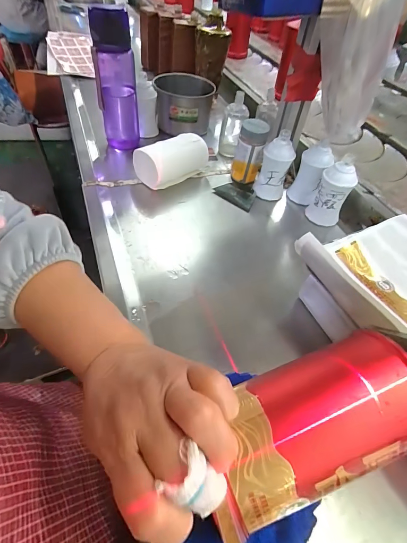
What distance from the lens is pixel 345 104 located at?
0.42 m

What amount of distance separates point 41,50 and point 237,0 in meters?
2.27

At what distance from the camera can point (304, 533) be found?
0.716 ft

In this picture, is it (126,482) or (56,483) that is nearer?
(126,482)

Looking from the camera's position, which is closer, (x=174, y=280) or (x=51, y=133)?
(x=174, y=280)

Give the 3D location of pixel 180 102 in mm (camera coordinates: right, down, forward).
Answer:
(-49, -357, 625)

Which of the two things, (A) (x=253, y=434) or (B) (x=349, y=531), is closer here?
(A) (x=253, y=434)

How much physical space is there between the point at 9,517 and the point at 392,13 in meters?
0.59

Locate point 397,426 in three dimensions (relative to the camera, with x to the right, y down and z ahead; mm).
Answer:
(124, 100, 190)

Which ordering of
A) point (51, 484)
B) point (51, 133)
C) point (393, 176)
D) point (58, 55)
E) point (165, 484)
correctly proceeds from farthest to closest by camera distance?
point (51, 133)
point (58, 55)
point (393, 176)
point (51, 484)
point (165, 484)

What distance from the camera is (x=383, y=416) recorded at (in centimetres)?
18.9

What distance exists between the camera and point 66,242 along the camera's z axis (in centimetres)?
26.8

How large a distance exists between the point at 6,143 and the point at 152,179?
1.90 meters

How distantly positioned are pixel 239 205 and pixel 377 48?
28.0cm

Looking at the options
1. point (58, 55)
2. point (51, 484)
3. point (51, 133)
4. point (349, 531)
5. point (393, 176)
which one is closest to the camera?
point (51, 484)

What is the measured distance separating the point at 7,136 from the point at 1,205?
2.06 meters

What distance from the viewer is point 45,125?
49.43 inches

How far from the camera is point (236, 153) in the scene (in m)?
0.57

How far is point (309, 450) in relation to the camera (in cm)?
18.5

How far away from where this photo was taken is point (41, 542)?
0.19 metres

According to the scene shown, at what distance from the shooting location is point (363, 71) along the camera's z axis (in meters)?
0.38

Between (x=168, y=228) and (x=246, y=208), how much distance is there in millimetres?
162

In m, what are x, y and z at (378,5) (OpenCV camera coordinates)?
(0.212, -0.322, 0.358)
